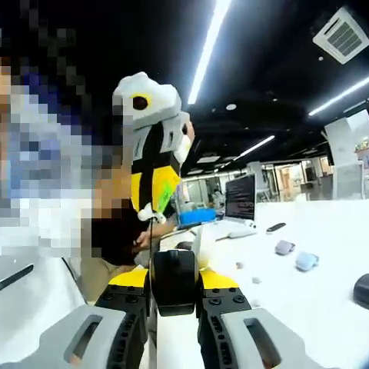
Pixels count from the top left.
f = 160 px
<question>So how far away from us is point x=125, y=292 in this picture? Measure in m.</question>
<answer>0.069</answer>
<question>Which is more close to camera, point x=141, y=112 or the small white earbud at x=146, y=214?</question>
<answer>small white earbud at x=146, y=214</answer>
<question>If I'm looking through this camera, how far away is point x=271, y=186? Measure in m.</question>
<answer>5.081</answer>
